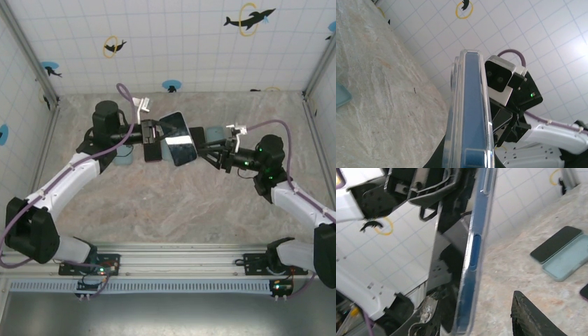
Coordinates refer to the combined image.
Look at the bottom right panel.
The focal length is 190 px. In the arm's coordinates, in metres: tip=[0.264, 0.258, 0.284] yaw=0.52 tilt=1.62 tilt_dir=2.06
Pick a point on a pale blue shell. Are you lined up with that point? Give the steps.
Pale blue shell: at (575, 258)
Spot straight below the gripper: (477, 301)
Offset right in the image ≈ 0.116 m
Offset up in the image ≈ 0.317 m
Image right, in the arm's axes = (cos(yaw), sin(yaw)) = (cos(0.52), sin(0.52)) = (0.868, 0.497)
Image up, in the arm's axes = (-sin(yaw), cos(yaw)) = (-0.497, 0.868)
Move = offset right × image right + offset up × image up = 0.116 × (0.868, 0.497) + 0.317 × (-0.497, 0.868) = (-0.057, 0.333) m
Goal = tip + move = (0.264, 0.258) + (-0.057, 0.333) = (0.207, 0.591) m
Distance to move = √((-0.057)² + 0.333²) = 0.338 m
Lined up (within 0.02 m)? 0.338 ≥ 0.02, so no
